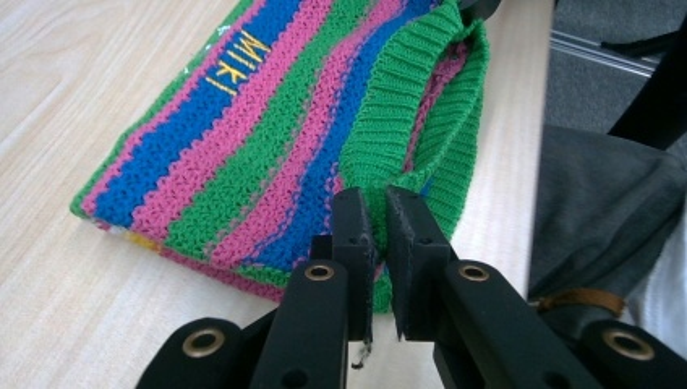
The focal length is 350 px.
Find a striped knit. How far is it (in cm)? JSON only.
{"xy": [324, 101], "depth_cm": 13.8}
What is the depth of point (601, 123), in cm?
102.3
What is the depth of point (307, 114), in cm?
13.5
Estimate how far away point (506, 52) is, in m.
0.197
